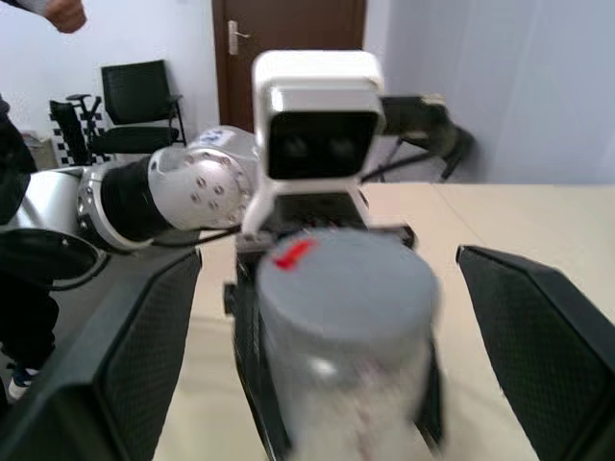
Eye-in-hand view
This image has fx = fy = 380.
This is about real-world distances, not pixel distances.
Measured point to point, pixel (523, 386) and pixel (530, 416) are 5 mm apart.
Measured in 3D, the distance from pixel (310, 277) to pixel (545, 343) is 51 mm.
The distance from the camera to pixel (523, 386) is 75 mm.
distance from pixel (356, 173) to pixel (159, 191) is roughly 143 mm
